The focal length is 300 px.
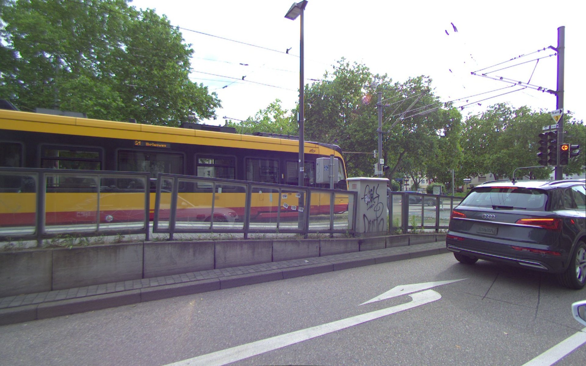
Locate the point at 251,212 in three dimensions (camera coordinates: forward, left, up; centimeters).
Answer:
(1139, 166, -100)

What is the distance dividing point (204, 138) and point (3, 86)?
78.7ft

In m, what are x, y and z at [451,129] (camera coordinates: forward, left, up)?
(42.92, -22.33, 7.68)

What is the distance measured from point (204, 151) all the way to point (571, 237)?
31.6 ft

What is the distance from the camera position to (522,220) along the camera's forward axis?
454 cm

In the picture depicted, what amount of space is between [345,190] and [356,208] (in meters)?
0.50

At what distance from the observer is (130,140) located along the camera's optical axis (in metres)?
9.33

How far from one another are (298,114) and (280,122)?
1975 inches

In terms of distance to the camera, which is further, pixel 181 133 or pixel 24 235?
pixel 181 133

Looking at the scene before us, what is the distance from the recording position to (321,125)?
161 ft

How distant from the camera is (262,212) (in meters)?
11.6

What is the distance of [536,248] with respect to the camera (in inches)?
173

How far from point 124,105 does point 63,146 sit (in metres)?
21.6

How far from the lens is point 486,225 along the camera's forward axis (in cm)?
497

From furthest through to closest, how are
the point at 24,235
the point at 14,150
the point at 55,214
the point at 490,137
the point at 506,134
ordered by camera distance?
the point at 490,137
the point at 506,134
the point at 14,150
the point at 55,214
the point at 24,235

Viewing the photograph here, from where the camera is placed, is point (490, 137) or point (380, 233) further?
point (490, 137)

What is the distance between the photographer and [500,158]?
65.4m

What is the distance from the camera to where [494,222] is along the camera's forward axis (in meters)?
4.85

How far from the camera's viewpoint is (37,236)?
12.2 feet

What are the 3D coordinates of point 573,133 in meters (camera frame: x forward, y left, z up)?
(59.44, -55.13, 9.76)

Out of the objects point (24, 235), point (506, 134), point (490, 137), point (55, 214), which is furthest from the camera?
point (490, 137)

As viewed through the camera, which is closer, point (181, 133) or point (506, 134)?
point (181, 133)

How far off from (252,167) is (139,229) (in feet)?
32.1
